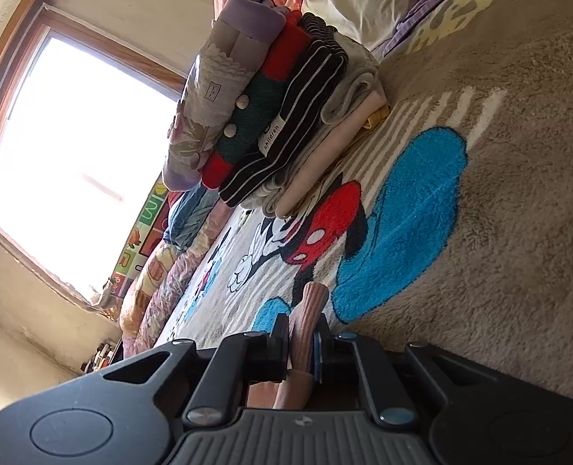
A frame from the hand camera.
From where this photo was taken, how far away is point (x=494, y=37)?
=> 5.7 in
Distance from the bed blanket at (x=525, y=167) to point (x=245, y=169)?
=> 10.4 in
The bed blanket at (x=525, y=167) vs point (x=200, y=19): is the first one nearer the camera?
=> yes
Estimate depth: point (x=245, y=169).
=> 12.6 in
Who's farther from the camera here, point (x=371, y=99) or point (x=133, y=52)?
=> point (x=133, y=52)
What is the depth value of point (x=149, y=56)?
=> 58.9 in
